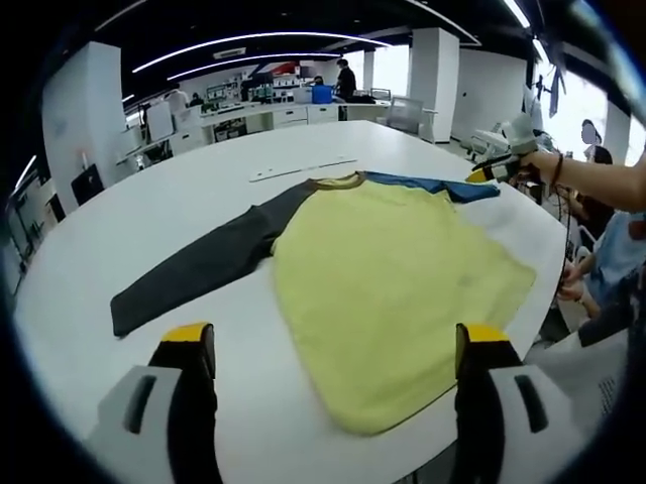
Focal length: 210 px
Query: At which pixel can you see any shirt, and how far away, in centimeters?
Result: column 394, row 282, 24.2 centimeters
